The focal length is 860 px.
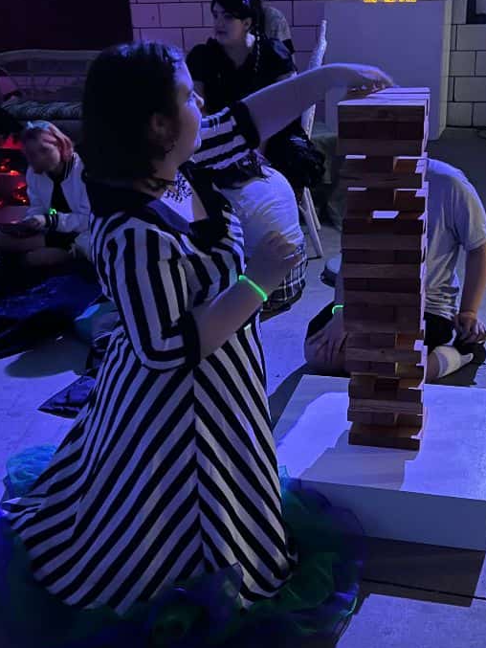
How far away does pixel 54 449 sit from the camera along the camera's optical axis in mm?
2541

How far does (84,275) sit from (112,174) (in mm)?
2243

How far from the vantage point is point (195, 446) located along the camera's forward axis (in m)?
1.72

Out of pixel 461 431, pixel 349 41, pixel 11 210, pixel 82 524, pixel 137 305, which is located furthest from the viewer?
pixel 349 41

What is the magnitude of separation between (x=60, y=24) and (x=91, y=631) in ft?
21.1

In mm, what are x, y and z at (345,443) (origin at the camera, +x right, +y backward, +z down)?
(278, -2285, 323)

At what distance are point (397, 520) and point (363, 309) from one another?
20.9 inches

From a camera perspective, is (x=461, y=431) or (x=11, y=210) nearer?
(x=461, y=431)

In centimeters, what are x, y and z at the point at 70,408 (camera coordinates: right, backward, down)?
(-57, -289, 28)

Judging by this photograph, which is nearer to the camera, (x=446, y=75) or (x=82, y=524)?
(x=82, y=524)

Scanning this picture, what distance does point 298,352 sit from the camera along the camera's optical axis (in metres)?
3.22

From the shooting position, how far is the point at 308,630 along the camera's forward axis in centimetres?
173

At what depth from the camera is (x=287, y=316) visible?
3.60 metres

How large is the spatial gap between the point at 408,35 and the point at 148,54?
5.11 metres

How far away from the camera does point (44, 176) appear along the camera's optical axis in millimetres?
3817

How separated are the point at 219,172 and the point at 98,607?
1007mm

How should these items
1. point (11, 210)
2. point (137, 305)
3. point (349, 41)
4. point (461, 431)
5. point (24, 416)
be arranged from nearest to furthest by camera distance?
point (137, 305) < point (461, 431) < point (24, 416) < point (11, 210) < point (349, 41)

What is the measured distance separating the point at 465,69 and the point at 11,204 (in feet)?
13.2

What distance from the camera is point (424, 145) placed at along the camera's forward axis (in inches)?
78.7

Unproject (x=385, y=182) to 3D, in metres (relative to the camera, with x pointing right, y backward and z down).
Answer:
(0.33, -1.99, -0.33)

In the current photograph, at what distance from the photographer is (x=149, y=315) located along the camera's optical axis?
157 centimetres

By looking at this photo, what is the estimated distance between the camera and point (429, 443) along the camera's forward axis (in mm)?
2252

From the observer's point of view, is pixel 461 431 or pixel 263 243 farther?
pixel 461 431
